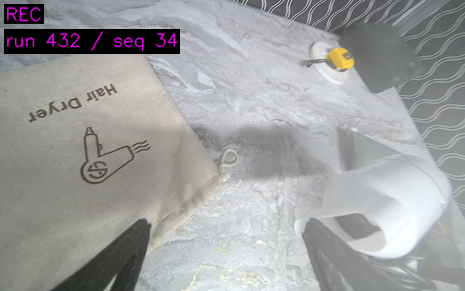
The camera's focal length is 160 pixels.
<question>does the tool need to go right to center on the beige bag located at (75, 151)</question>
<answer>nope</answer>
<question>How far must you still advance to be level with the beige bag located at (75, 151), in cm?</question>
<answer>9.4 centimeters</answer>
